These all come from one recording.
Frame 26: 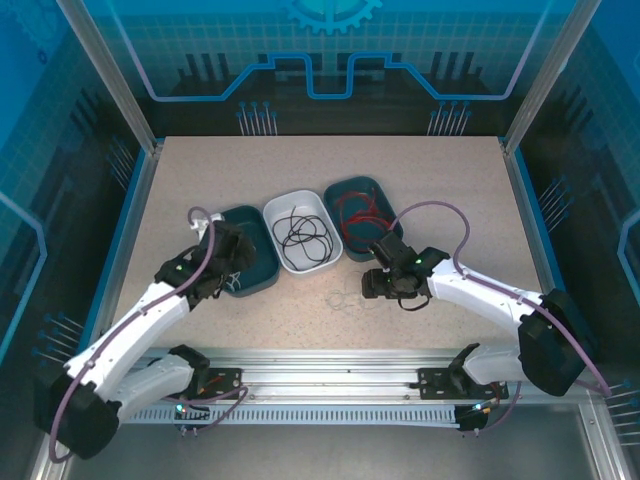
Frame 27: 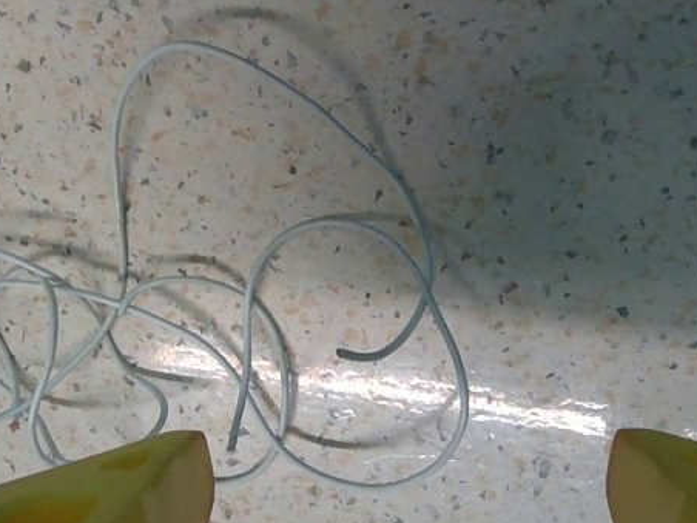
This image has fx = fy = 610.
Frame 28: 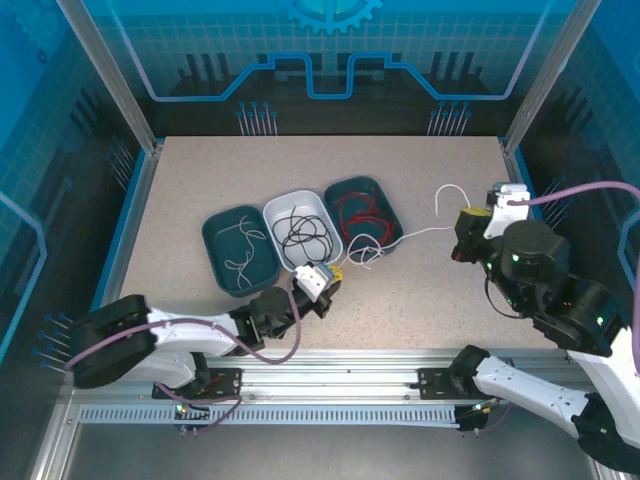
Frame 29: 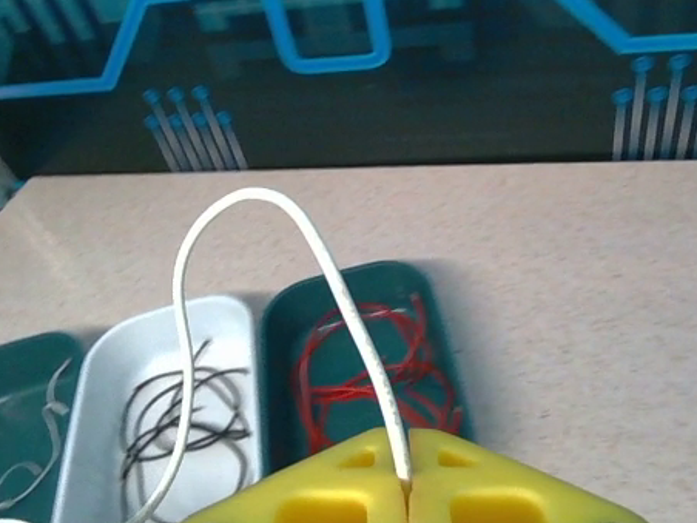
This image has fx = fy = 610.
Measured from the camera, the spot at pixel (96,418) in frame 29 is 22.5 in away.
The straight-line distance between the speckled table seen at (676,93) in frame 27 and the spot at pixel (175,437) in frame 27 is 4.6 in.
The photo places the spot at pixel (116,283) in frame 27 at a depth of 6.5 in.
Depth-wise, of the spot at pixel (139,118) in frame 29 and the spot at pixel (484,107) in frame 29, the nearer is the spot at pixel (484,107) in frame 29.
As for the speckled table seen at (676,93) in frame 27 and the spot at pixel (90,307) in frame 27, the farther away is the spot at pixel (90,307) in frame 27.
